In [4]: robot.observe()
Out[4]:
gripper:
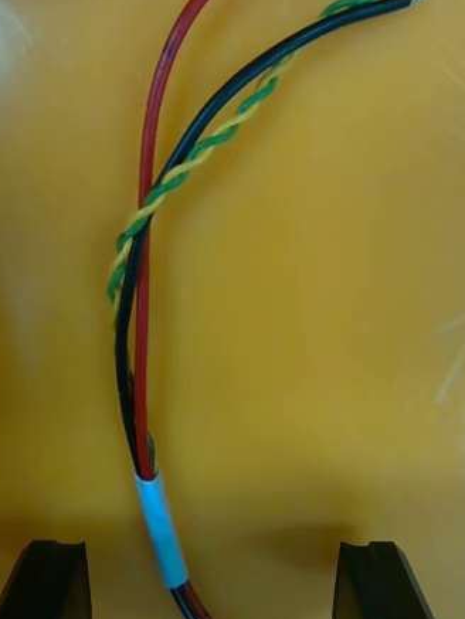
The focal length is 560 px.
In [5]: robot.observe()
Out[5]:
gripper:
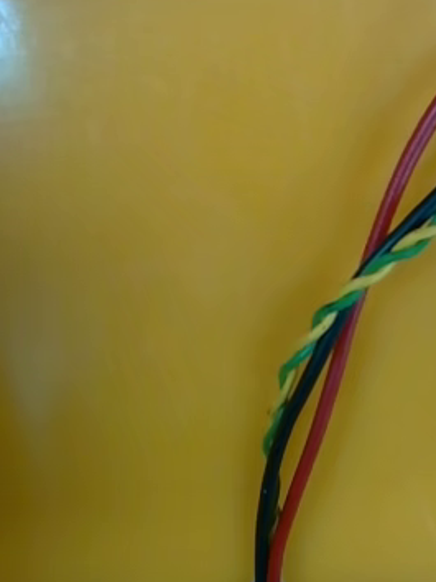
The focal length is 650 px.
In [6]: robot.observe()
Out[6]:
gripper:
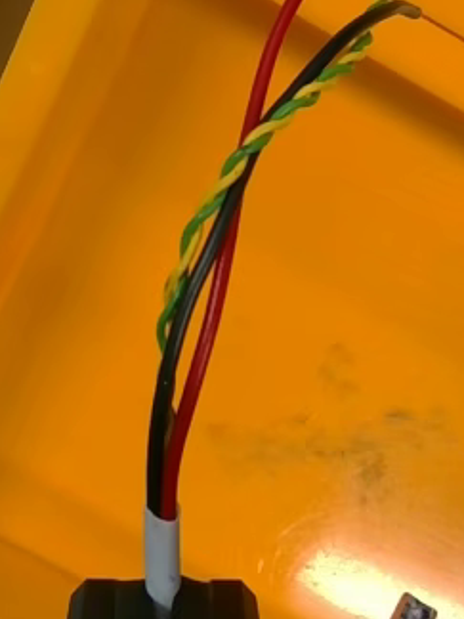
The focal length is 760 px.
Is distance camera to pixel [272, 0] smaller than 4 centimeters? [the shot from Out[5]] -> no
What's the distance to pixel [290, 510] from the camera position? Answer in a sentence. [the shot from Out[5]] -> The depth is 9 centimeters.
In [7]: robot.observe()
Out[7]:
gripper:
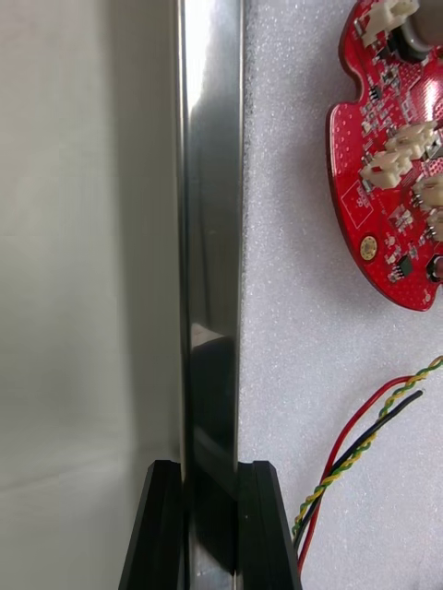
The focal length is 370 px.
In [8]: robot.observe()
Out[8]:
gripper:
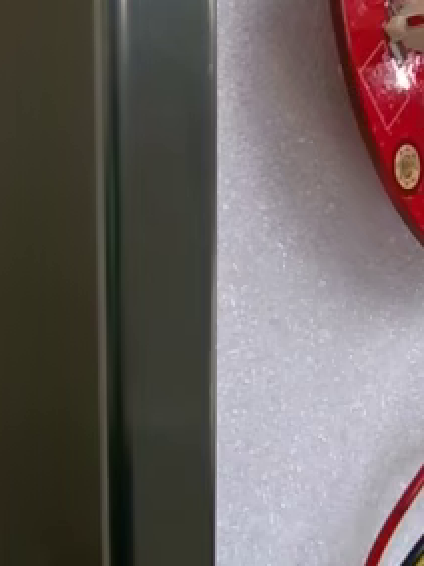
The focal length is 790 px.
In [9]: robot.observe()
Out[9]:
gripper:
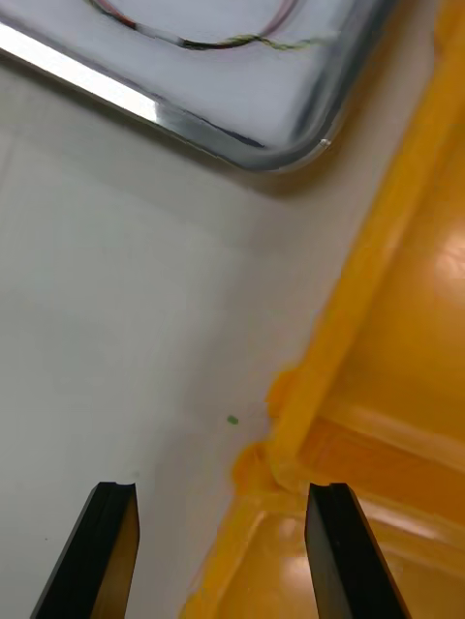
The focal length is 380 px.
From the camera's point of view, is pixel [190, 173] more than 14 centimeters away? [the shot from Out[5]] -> no
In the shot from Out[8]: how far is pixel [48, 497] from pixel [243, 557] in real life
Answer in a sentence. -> I'd say 4 centimeters.
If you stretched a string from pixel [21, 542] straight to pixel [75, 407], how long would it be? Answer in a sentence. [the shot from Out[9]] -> My estimate is 12 centimeters.
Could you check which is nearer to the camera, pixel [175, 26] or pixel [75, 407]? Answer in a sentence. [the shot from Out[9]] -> Pixel [175, 26] is closer to the camera.
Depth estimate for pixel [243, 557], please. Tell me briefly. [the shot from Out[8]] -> About 13 centimeters from the camera.
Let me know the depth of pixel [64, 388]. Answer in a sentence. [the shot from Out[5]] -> The depth is 9 centimeters.
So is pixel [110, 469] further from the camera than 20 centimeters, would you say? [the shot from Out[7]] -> no
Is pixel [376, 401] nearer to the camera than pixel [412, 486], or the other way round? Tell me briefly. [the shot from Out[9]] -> Should be pixel [412, 486].
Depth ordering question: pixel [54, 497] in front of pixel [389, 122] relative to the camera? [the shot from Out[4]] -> no
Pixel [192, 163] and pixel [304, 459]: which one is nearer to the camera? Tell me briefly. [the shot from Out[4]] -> Pixel [192, 163], I think.
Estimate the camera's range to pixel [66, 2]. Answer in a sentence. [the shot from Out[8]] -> The camera is 10 centimeters from pixel [66, 2].
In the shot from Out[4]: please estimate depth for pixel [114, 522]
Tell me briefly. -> Around 11 centimeters.
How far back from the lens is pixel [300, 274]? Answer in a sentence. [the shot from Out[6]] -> It's 29 centimeters away.
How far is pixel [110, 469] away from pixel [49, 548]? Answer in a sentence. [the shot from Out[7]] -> My estimate is 3 centimeters.
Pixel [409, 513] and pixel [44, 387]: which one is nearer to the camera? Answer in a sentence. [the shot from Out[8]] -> Pixel [44, 387] is the nearer one.
